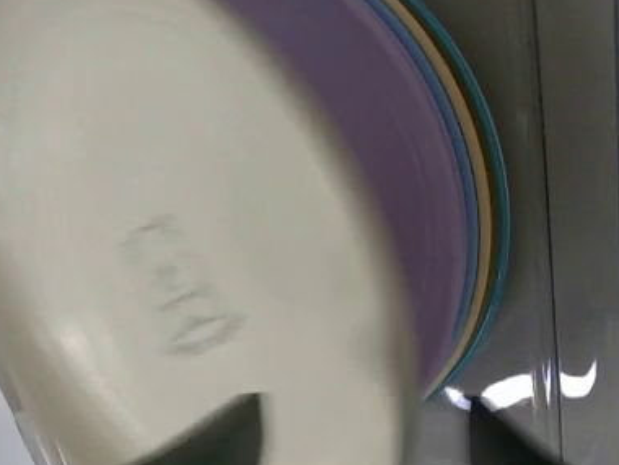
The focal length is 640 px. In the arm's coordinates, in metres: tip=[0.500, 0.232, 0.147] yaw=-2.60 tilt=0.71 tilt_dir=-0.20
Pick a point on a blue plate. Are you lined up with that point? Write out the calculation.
Blue plate: pixel (443, 98)
Where the gripper would land if it went straight down: (545, 267)
Gap right in the picture ≈ -0.022 m
Gap up in the picture ≈ 0.064 m
Picture right, in the arm's axes = (cos(yaw), sin(yaw)) = (cos(-2.60), sin(-2.60)) = (-0.857, -0.516)
Picture up, in the arm's axes = (-sin(yaw), cos(yaw)) = (0.516, -0.857)
Move = gap right × picture right + gap up × picture up = -0.022 × (-0.857, -0.516) + 0.064 × (0.516, -0.857) = (0.052, -0.043) m
New position = tip + move = (0.500, 0.232) + (0.052, -0.043) = (0.552, 0.189) m
Length of the move = √(0.052² + (-0.043)²) = 0.067 m
Lined up (within 0.02 m)? 0.067 ≥ 0.02, so no
